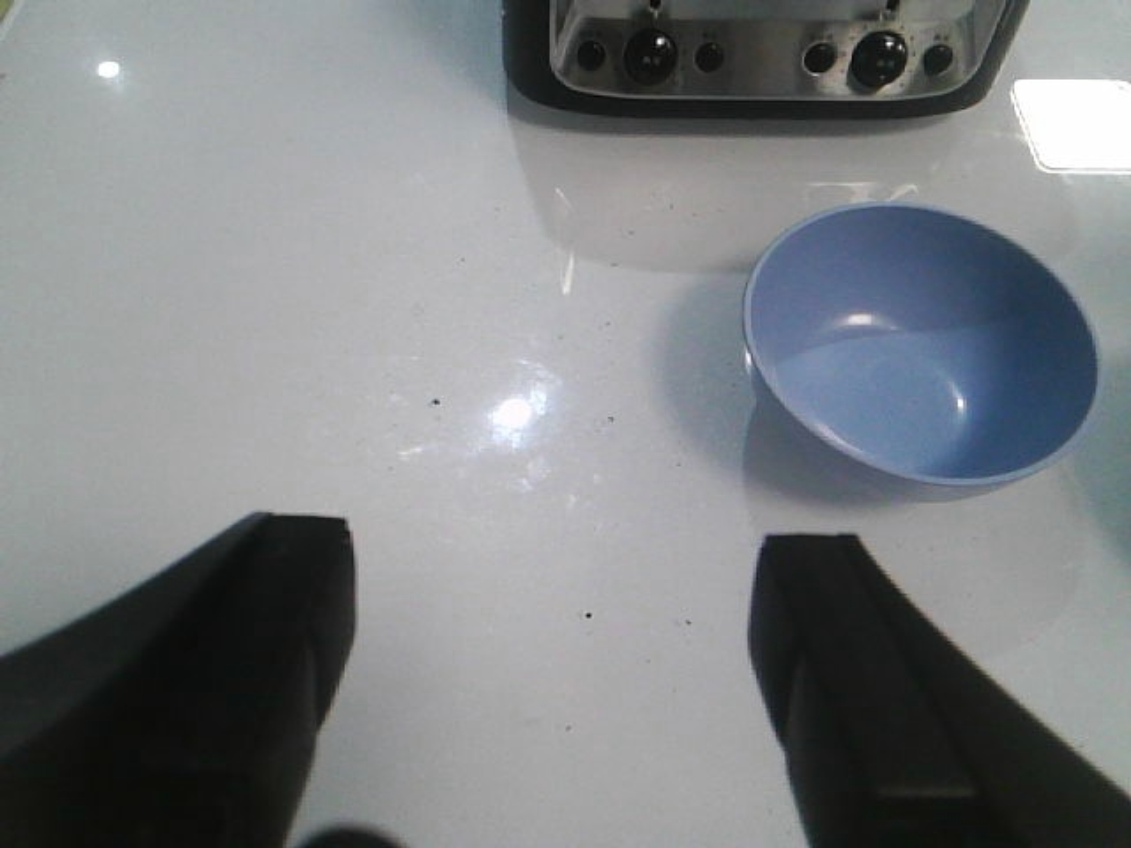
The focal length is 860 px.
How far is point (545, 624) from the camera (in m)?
0.329
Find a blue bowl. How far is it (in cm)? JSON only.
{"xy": [919, 370], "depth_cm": 38.8}
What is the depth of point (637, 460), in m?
0.368
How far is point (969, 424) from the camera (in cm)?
37.0
